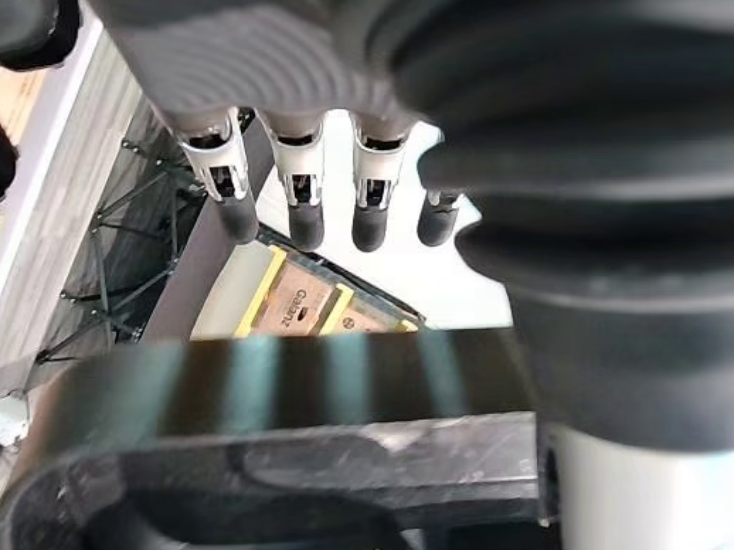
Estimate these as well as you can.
> Nearer to camera: the point at (261,367), or the point at (228,498)?
point at (261,367)
> Need the closer of the point at (529,301) and the point at (404,376) to the camera.
point at (529,301)
> Of the two, the point at (483,258) and the point at (507,366), which is closest to the camera?
point at (483,258)
> Tell me the distance between the point at (714,14) and the point at (529,301). Give it in millimetres. Leave out the unit.
34
> The point at (714,14): more than 78 mm from the lens or not? Reply YES or NO.
NO.
